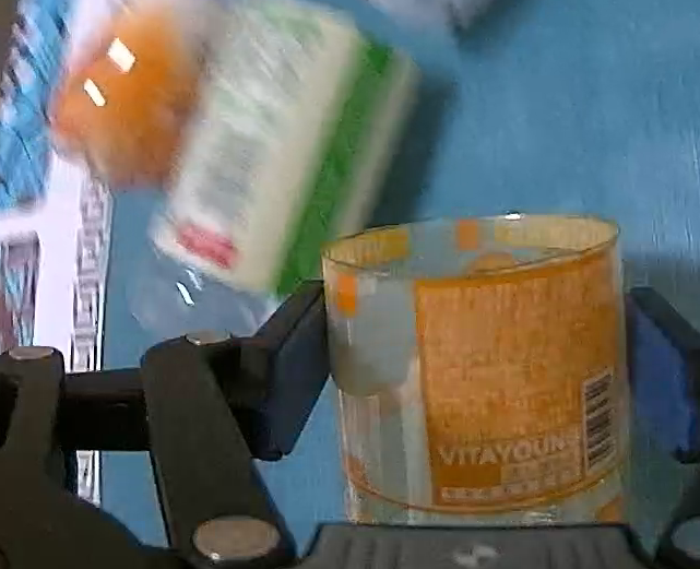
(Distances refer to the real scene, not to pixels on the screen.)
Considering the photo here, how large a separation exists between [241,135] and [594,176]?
0.103m

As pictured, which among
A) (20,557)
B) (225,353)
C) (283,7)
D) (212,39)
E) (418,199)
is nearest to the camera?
(20,557)

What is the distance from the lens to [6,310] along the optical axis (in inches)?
16.53

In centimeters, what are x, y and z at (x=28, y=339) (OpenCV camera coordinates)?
(-16.7, 3.4, 40.1)

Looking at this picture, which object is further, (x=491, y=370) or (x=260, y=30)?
(x=260, y=30)

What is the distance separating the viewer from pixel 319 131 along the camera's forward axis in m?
0.233

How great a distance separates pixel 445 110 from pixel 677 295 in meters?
0.099

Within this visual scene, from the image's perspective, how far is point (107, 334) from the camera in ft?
1.177

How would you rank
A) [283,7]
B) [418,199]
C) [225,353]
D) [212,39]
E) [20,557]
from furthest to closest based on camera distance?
[212,39] → [418,199] → [283,7] → [225,353] → [20,557]

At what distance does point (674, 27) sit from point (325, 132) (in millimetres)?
107

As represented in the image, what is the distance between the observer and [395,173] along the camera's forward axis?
27.0 centimetres

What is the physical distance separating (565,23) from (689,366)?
0.169m

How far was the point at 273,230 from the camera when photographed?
9.22 inches

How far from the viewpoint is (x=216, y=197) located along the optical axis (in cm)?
23.5

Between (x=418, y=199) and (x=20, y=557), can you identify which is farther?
(x=418, y=199)

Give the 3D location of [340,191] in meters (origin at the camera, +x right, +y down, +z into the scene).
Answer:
(-0.003, -0.028, 0.242)

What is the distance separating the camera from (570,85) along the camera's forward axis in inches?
9.22

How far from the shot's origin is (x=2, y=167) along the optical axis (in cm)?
44.4

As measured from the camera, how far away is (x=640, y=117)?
0.720 feet

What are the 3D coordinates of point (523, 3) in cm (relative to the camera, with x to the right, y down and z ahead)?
(5.5, -9.0, 24.7)

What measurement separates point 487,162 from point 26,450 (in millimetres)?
196

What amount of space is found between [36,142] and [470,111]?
0.895 ft
